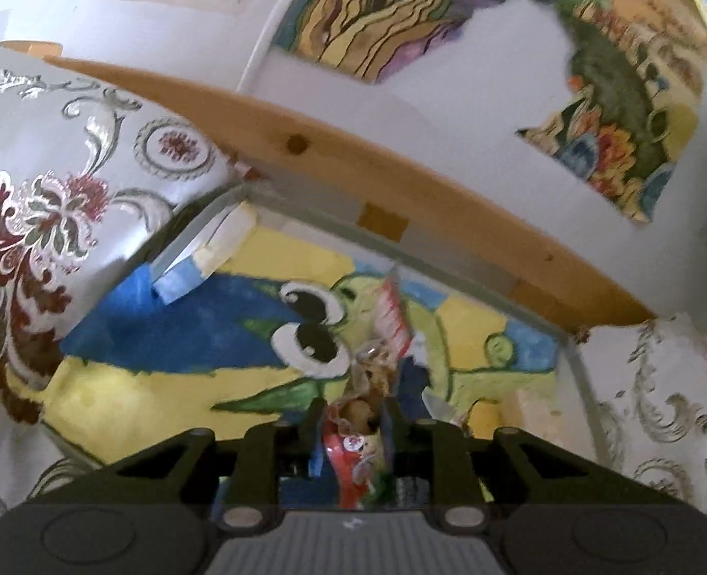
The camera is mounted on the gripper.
Distance of the tray located at (573, 365) from the lens in inches? A rough figure will do. Don't use digits.
Thirteen inches

Distance of the point at (380, 183) from the lens in inches? A rough figure will do. Don't use digits.
Fourteen inches

Distance of the point at (225, 422) from the lens in inches? A rough figure will do. Don't use digits.
Seven inches

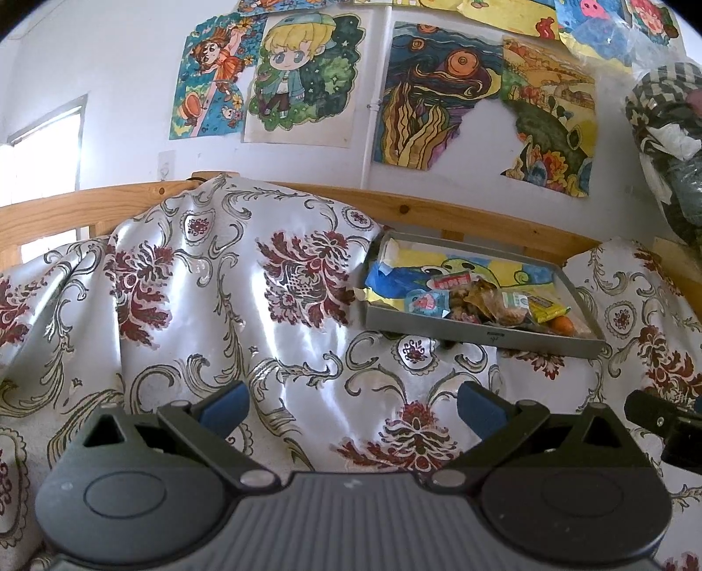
Distance of the grey tray located at (483, 335) from the lens in inches? A rough figure will do. Don't use digits.
Fifteen inches

Distance of the flowered cloth located at (197, 307) from the lens in inches? A rough figure will do. Don't use digits.
Fourteen inches

Distance of the snacks located at (486, 300) from the lens in inches? A rough figure will do. Don't use digits.
Sixteen inches

